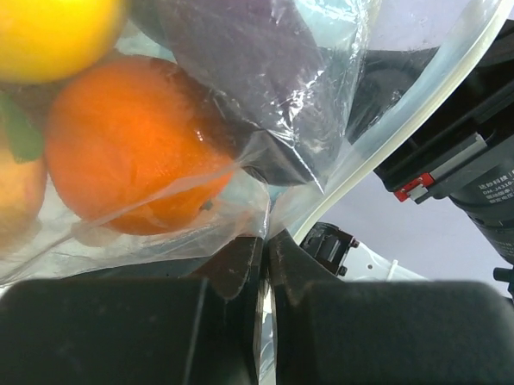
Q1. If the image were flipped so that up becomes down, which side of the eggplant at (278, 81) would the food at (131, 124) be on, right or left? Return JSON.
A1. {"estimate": "left"}

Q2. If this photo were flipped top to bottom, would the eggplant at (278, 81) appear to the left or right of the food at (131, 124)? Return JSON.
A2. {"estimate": "right"}

